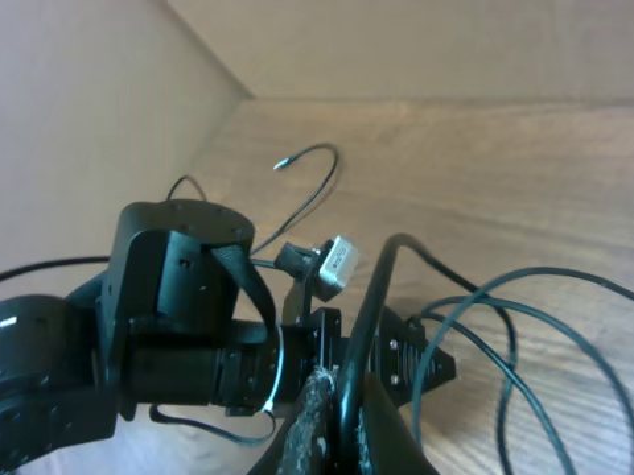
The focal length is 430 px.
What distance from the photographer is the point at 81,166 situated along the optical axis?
83.1cm

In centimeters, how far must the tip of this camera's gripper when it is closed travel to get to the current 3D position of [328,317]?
18.4

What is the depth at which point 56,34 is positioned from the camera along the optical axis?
756 millimetres

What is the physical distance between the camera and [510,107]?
49.8 cm

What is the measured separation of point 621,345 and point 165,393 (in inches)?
13.04

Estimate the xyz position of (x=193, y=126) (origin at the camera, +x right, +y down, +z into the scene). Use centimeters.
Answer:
(-26.2, -24.0, 94.5)

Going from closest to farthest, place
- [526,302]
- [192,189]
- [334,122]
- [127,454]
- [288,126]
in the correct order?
1. [526,302]
2. [127,454]
3. [334,122]
4. [288,126]
5. [192,189]

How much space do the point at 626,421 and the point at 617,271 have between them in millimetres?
121

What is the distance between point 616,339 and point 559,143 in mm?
217

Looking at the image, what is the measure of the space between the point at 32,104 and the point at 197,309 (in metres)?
0.713

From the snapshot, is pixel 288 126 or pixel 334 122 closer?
pixel 334 122

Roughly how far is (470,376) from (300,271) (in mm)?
187

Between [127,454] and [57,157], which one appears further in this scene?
[57,157]

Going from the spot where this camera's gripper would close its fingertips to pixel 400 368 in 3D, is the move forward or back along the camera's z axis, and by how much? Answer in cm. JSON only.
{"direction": "forward", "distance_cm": 17.0}

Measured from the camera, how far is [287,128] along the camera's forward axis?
79.6cm

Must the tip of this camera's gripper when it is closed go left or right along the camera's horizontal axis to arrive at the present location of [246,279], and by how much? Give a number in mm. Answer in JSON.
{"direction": "left", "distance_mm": 46}

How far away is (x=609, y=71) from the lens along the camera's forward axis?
0.395m

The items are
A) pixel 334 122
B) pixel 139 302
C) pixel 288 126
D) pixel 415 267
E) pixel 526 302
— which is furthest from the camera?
pixel 288 126

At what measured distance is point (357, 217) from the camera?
570mm

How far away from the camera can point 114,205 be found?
878mm

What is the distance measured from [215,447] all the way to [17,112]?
635 millimetres

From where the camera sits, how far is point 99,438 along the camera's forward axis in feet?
0.769

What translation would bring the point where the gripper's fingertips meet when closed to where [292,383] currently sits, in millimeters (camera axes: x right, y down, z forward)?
(-23, 58, 179)

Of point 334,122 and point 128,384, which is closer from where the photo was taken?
point 128,384

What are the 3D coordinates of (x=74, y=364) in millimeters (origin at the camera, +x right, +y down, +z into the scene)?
(-121, 64, 226)

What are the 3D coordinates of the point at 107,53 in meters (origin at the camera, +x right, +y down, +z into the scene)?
(-0.379, -0.336, 0.810)

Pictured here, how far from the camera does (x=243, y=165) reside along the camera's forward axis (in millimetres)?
828
